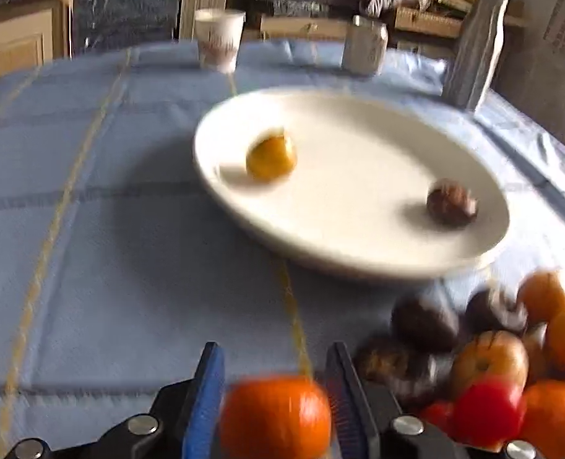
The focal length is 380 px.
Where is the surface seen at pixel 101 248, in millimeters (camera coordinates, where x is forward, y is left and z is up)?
(231, 119, -11)

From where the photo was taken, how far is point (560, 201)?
0.354 m

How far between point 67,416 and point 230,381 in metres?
0.085

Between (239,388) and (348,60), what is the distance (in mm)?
550

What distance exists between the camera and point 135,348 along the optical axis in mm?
181

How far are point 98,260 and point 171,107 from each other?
0.784 feet

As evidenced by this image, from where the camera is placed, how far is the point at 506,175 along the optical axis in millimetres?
387

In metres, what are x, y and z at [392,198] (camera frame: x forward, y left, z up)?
(0.298, -0.089, 0.026)

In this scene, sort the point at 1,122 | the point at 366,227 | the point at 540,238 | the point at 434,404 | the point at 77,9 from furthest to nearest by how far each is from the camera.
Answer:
1. the point at 77,9
2. the point at 1,122
3. the point at 540,238
4. the point at 366,227
5. the point at 434,404

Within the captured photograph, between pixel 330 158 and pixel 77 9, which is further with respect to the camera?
pixel 77 9

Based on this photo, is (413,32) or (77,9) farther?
(413,32)

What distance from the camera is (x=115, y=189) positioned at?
280mm

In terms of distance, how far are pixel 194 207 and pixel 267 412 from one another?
0.587ft

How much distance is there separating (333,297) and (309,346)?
0.129 ft

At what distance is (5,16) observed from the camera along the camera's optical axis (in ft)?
2.849

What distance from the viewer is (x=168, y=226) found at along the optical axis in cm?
25.4

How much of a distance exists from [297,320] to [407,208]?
140mm

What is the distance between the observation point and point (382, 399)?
0.087 metres

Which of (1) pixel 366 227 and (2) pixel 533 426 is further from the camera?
(1) pixel 366 227

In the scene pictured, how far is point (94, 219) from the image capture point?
0.251 metres

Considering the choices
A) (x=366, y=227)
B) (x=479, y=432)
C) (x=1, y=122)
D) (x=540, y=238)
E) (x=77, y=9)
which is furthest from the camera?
(x=77, y=9)

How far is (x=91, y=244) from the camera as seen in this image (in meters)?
0.232

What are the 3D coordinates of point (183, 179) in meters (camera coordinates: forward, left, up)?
(0.297, 0.079, 0.041)
